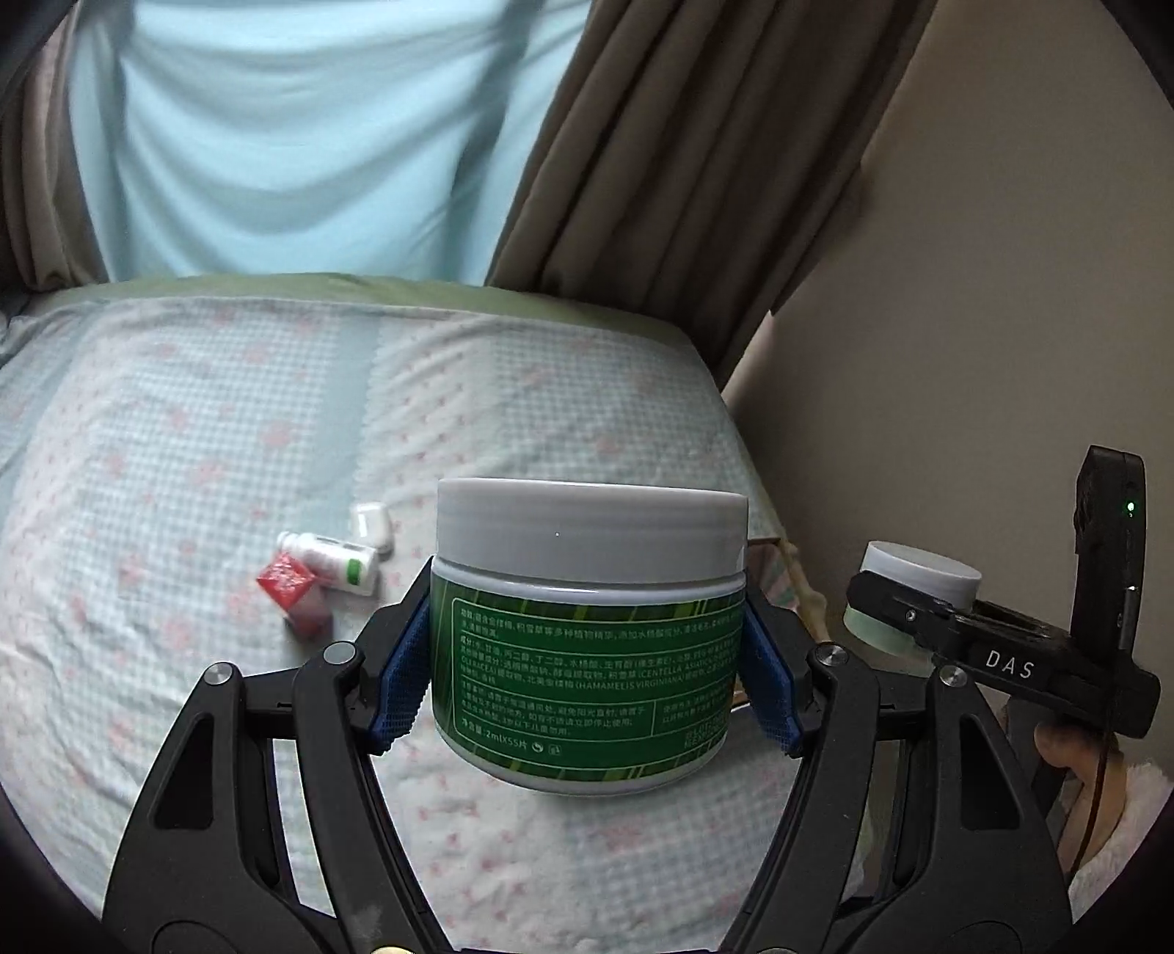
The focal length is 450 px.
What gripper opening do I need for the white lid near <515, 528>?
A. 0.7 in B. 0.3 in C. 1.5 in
A

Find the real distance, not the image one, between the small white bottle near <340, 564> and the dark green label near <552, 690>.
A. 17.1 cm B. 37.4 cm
B

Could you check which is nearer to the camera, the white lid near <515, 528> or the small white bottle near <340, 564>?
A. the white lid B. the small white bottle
A

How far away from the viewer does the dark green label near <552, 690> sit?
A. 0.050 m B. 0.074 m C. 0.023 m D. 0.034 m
B

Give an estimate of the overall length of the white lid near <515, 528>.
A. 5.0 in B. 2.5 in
B

